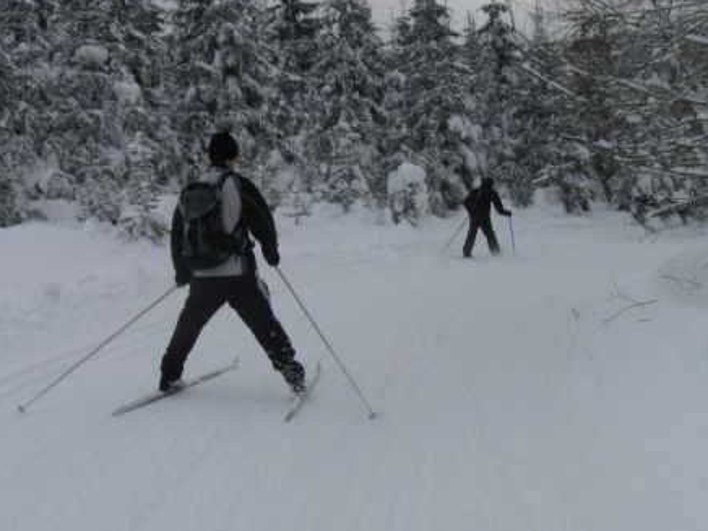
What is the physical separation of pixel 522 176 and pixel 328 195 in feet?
40.6

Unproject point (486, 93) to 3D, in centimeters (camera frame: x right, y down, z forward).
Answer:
(619, -806, 3617)

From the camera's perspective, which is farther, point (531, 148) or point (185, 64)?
point (531, 148)

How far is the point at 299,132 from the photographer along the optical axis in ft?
98.9

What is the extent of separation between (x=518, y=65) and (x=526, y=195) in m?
30.7

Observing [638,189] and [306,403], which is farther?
[638,189]

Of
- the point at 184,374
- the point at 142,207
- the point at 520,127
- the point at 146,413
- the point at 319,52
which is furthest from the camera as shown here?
the point at 520,127

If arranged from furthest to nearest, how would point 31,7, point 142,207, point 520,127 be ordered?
1. point 520,127
2. point 31,7
3. point 142,207

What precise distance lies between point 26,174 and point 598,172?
86.5 feet

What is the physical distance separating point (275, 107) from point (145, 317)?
20035mm

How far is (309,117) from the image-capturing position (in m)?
29.8

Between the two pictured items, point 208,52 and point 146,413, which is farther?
point 208,52

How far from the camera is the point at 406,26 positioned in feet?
115

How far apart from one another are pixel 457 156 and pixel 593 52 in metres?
24.3

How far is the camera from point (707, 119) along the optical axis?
19.8ft

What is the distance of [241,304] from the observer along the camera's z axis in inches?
230

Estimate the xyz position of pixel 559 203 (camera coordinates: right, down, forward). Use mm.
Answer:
(9653, -2874, 36086)

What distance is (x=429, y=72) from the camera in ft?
99.4

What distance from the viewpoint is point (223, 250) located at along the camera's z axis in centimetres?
566

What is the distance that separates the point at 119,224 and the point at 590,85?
12562 millimetres

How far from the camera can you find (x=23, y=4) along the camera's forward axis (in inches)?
964

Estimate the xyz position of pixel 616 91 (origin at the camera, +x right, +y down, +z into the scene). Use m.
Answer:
(2.39, -1.58, 7.07)

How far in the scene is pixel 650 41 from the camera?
6649 mm
